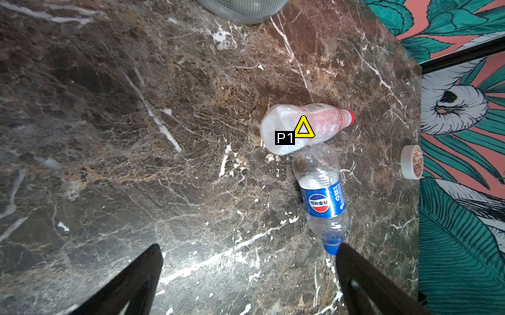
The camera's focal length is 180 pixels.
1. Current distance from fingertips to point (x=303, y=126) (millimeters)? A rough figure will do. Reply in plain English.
It measures 147 mm.
